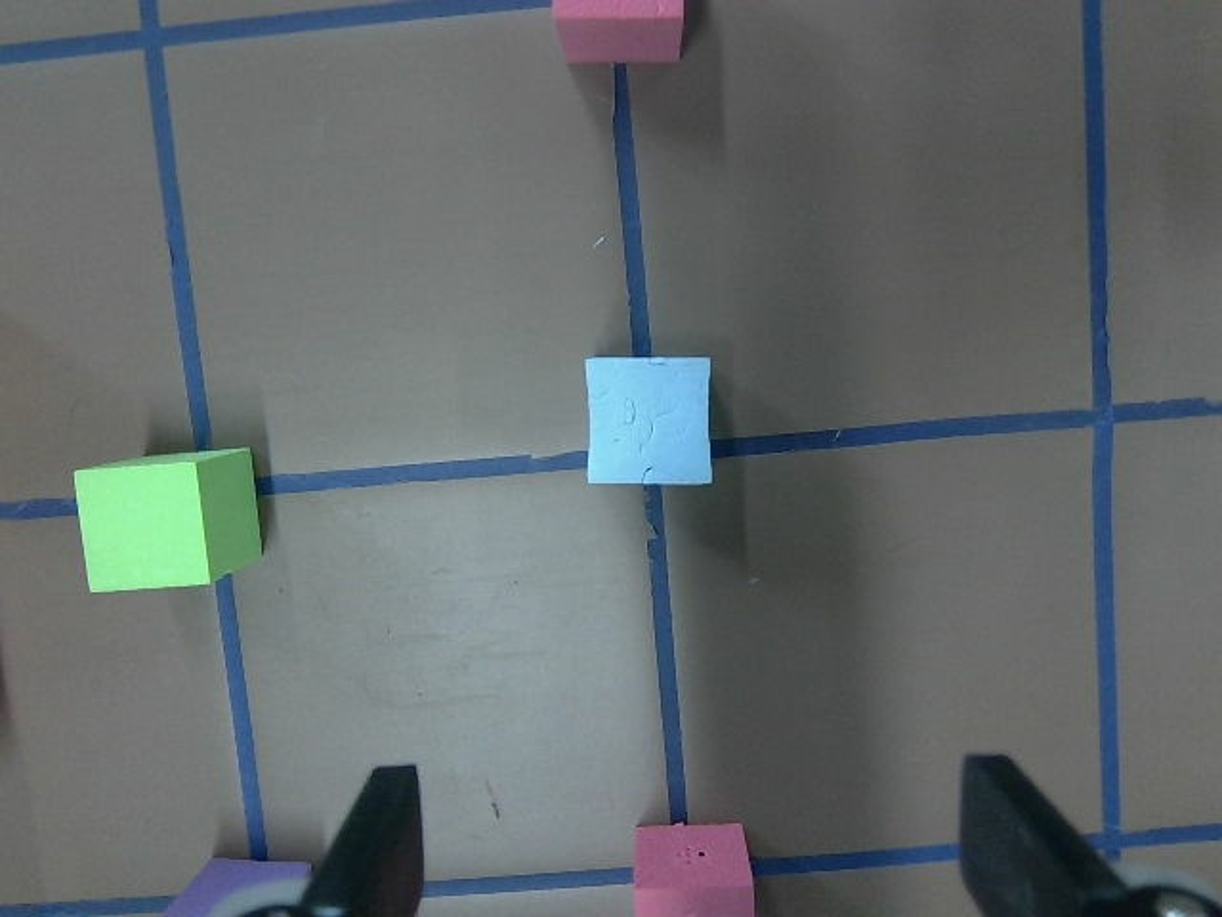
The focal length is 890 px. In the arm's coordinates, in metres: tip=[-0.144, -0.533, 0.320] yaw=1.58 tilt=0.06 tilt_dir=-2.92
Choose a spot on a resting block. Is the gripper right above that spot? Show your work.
Resting block: at (167, 520)
Going straight down, the gripper lands at: (652, 537)
Offset right in the picture ≈ -0.233 m
Offset up in the picture ≈ 0.021 m
Picture right, in the arm's axes = (cos(yaw), sin(yaw)) = (cos(1.58), sin(1.58)) = (-0.009, 1.000)
Picture up, in the arm's axes = (-sin(yaw), cos(yaw)) = (-1.000, -0.009)
Move = offset right * picture right + offset up * picture up = -0.233 * (-0.009, 1.000) + 0.021 * (-1.000, -0.009) = (-0.019, -0.233) m
Target = tip + move = (-0.144, -0.533) + (-0.019, -0.233) = (-0.163, -0.766) m
Distance to move = sqrt((-0.019)^2 + (-0.233)^2) = 0.234 m
Lined up (within 0.02 m)? 0.234 >= 0.02, so no
